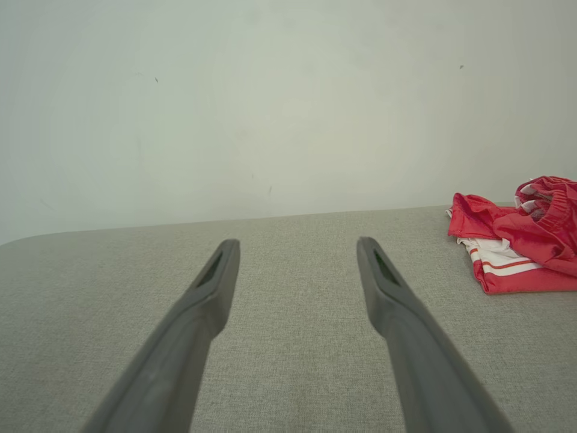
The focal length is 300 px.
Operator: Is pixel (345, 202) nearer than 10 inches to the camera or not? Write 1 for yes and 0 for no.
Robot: 0
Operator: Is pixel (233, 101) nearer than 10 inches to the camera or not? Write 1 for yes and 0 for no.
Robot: 0
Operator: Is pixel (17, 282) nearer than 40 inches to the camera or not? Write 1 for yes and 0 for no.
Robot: 1
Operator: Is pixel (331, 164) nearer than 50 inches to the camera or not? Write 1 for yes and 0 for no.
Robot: 1
